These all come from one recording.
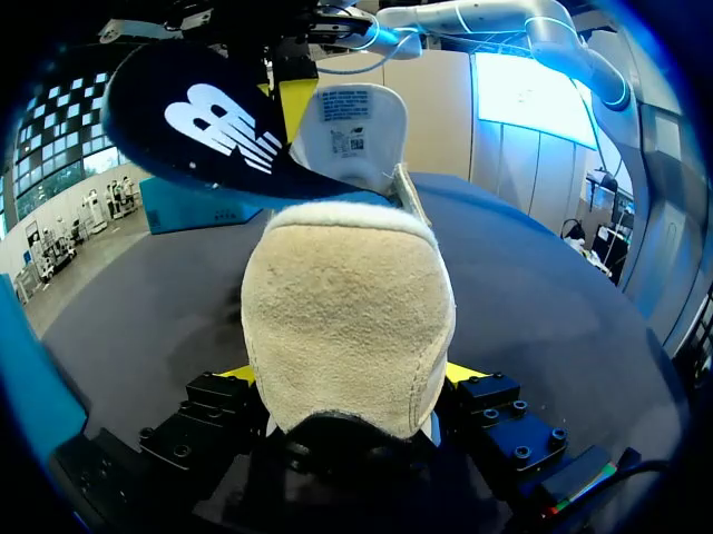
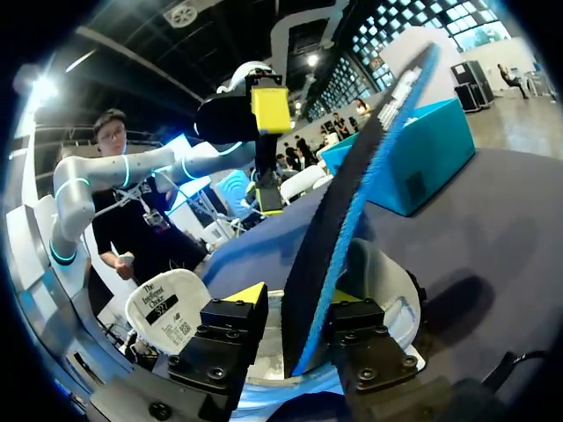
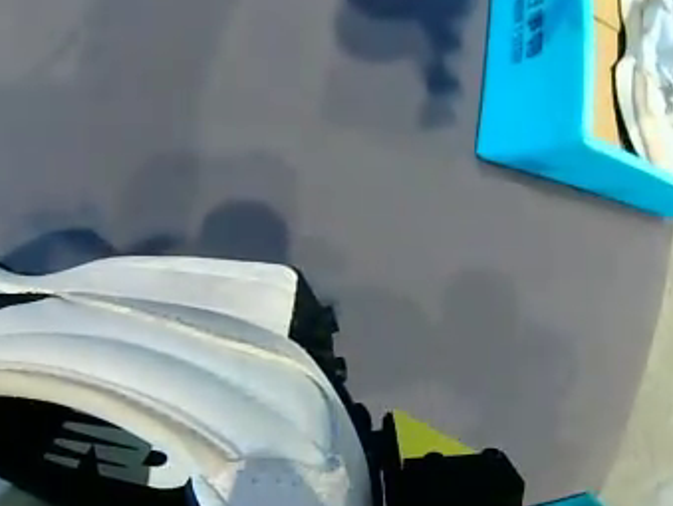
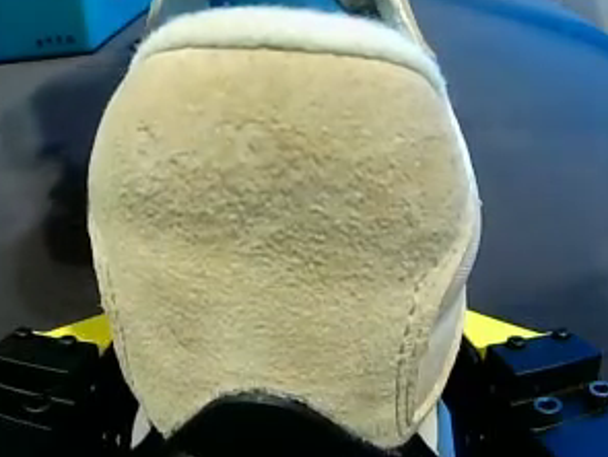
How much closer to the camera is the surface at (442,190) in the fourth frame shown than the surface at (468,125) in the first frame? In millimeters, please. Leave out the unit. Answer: 1581
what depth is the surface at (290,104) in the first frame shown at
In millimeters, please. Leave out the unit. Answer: 86
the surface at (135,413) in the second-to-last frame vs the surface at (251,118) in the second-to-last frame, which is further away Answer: surface at (251,118) in the second-to-last frame
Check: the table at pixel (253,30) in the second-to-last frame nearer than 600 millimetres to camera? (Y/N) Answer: Y
